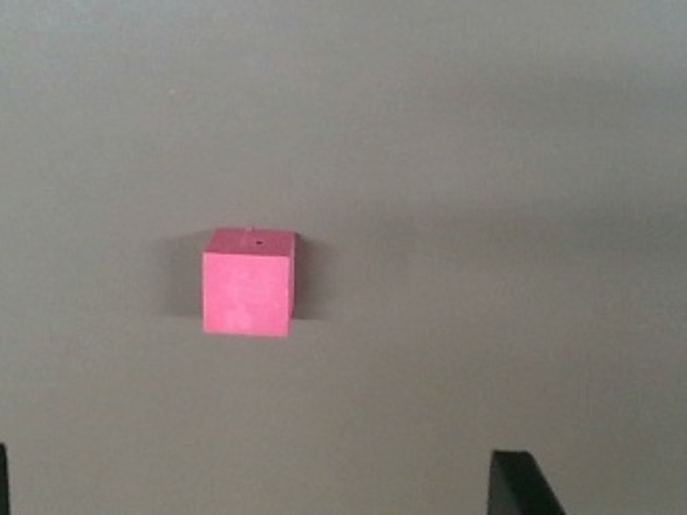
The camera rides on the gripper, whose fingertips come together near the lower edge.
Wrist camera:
> Depth to the pinkish-red cube, please.
About 0.558 m
> Is it a move to the right to line the TCP up with the pinkish-red cube? True or false?
False
